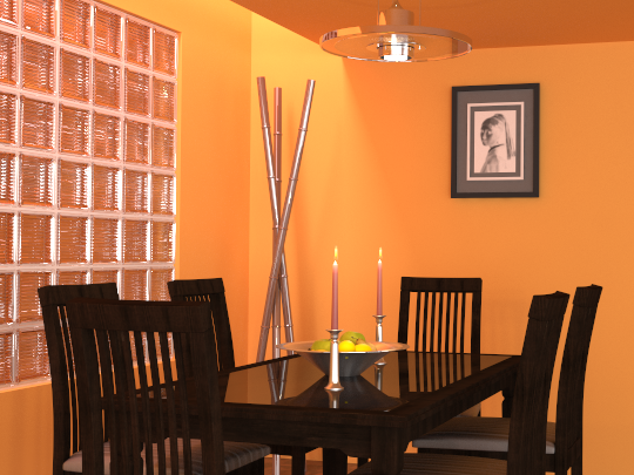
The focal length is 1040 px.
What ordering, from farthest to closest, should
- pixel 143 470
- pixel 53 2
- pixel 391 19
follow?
1. pixel 53 2
2. pixel 391 19
3. pixel 143 470

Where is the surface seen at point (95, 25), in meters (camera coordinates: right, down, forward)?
(-0.73, -0.71, 3.54)

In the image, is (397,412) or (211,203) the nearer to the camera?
(397,412)

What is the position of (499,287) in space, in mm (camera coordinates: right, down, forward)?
(732, 203, 4130)

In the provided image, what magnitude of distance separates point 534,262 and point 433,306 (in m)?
0.73

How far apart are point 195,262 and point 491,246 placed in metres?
1.17

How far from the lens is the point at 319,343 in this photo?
2587 millimetres

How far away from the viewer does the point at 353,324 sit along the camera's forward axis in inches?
172

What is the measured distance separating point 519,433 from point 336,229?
240 cm

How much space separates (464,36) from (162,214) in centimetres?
153

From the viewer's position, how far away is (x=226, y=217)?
4370 millimetres

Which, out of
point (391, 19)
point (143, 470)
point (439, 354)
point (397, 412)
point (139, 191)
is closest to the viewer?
point (397, 412)

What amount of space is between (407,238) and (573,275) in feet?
2.29

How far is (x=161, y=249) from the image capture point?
3.94 m

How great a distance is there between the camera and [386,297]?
14.2ft

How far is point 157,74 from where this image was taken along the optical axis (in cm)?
392

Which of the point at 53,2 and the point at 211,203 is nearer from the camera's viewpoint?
the point at 53,2

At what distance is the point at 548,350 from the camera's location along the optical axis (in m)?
2.26

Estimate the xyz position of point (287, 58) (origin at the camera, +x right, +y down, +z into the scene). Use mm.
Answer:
(-126, -773, 4511)

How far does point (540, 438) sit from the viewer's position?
7.56 ft

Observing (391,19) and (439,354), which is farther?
(439,354)

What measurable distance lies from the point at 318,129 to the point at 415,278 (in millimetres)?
1118

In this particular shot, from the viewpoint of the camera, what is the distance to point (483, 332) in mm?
4156
